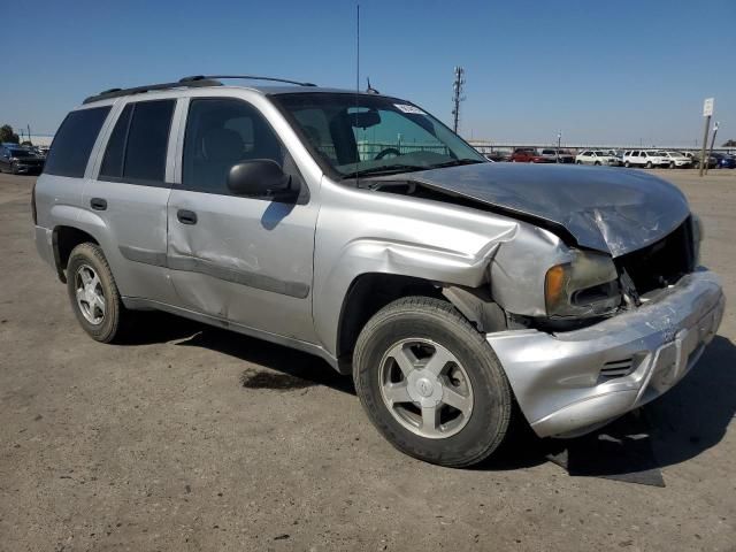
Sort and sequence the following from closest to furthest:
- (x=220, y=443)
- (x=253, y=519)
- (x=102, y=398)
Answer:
(x=253, y=519) → (x=220, y=443) → (x=102, y=398)

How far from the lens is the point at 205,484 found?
281cm

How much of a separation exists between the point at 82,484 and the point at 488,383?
1915mm

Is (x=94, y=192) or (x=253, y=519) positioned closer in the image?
(x=253, y=519)

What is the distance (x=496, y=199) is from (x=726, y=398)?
2.09 metres

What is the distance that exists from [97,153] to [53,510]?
9.08 feet

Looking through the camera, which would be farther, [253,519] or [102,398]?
[102,398]

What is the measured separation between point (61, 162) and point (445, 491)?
4.03 meters

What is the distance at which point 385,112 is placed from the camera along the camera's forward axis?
163 inches

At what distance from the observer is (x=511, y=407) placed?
2.64 meters

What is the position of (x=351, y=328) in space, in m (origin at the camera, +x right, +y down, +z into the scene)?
(-0.09, 0.27, 3.20)

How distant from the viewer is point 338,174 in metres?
3.22

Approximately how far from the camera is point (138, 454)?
3.09 meters

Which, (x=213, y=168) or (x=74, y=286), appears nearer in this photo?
(x=213, y=168)

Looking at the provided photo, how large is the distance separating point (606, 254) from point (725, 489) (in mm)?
1177

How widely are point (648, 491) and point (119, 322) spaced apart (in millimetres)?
3670

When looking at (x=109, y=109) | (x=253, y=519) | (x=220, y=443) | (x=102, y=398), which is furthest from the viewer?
(x=109, y=109)

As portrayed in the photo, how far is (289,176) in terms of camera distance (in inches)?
128

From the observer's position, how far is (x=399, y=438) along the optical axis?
299 cm

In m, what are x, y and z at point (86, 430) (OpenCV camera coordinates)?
(-1.54, 0.85, 3.36)

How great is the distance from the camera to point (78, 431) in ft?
11.0

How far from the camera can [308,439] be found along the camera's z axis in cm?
323

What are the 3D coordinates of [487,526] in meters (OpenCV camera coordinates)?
(0.48, 1.02, 2.49)
